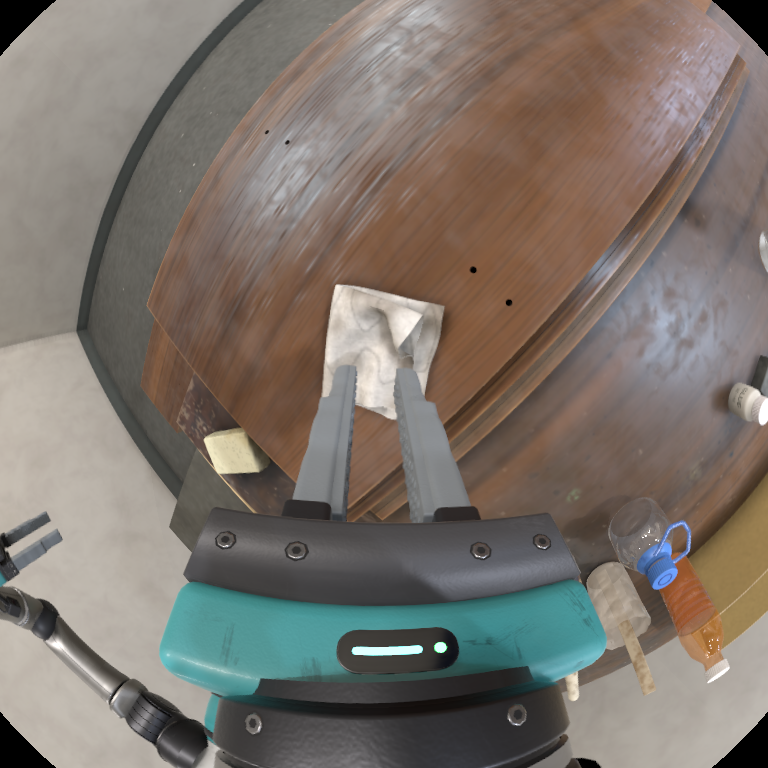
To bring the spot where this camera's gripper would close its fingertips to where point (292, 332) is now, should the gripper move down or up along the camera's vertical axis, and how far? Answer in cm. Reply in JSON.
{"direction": "up", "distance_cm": 4.3}

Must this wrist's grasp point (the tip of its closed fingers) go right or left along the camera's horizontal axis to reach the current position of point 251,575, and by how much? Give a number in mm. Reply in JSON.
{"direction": "left", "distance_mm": 20}

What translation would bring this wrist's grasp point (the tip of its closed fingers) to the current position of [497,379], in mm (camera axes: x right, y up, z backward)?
(96, 2, -65)

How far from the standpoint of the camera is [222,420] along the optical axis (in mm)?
372

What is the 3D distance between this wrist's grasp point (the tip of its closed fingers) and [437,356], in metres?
0.076

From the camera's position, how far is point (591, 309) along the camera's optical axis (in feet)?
0.689

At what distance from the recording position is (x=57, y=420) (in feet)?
3.929

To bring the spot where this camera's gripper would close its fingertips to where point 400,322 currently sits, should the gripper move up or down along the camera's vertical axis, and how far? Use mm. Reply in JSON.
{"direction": "up", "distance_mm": 39}

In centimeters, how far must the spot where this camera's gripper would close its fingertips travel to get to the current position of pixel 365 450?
11.3

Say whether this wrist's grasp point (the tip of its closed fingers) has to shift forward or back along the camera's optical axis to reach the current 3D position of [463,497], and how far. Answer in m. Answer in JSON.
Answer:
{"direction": "back", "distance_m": 0.087}

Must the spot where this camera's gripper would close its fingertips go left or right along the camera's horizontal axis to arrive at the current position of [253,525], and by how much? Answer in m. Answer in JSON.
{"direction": "left", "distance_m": 0.023}

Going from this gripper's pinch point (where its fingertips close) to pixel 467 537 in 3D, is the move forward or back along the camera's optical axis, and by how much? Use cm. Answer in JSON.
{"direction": "back", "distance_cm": 11.1}

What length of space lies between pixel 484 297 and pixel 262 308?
0.191 m

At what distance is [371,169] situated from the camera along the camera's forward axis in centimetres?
20.2

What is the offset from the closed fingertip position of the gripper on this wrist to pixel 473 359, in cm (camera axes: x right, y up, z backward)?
(7.1, 1.6, -5.1)

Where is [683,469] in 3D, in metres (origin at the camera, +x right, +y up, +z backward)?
(0.345, -0.098, -0.219)

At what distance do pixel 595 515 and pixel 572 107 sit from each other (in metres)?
0.403

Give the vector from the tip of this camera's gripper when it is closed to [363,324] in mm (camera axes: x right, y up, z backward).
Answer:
(-10, 42, -52)

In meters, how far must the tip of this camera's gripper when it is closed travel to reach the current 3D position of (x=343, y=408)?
0.049

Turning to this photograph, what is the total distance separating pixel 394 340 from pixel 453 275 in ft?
0.215
